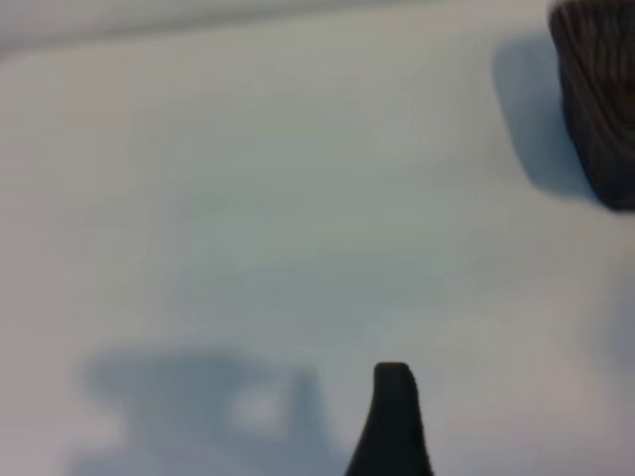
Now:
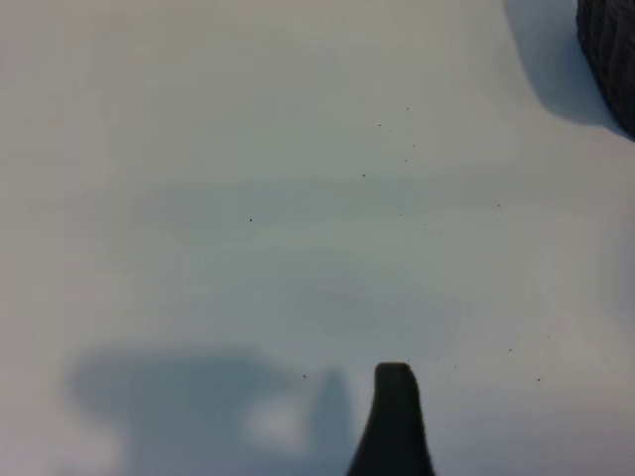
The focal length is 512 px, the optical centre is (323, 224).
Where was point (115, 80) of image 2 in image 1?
[173, 187]
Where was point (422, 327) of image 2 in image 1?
[433, 401]
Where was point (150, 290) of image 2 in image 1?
[211, 372]
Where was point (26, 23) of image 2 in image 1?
[98, 138]
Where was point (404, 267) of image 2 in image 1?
[417, 347]
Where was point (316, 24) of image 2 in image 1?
[337, 128]
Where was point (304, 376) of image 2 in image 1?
[338, 444]
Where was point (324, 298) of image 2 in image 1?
[352, 377]
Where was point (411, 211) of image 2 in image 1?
[422, 297]
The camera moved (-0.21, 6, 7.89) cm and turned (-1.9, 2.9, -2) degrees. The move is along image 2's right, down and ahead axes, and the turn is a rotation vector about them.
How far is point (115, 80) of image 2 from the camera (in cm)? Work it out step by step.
Match in image 1: (173, 187)
Lens distortion: small
Corrected for the turn = (173, 187) rotated by (1.9, -2.9, 2) degrees = (146, 163)
Parallax in y = 163 - 80 = 83 px
Pixels from centre = 163 - 224 = -61 px
Depth = (focal length * move down - pixels from centre * move ahead) / parallax = (512 * 6 - (-61) * 7.89) / 83 = (3072 - (-481.29)) / 83 = 3553.29 / 83 = 42.8 cm
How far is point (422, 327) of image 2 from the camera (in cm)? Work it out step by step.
Match in image 1: (433, 401)
Lens distortion: small
Corrected for the turn = (433, 401) rotated by (1.9, -2.9, 2) degrees = (399, 384)
Parallax in y = 384 - 327 = 57 px
Pixels from centre = 384 - 224 = 160 px
Depth = (focal length * move down - pixels from centre * move ahead) / parallax = (512 * 6 - 160 * 7.89) / 57 = (3072 - 1262.4) / 57 = 1809.6 / 57 = 31.7 cm
